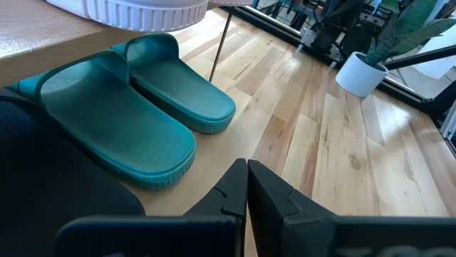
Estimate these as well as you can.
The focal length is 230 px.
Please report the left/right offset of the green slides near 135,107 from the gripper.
Left 12.4 cm
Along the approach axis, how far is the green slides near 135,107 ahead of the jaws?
17.3 cm
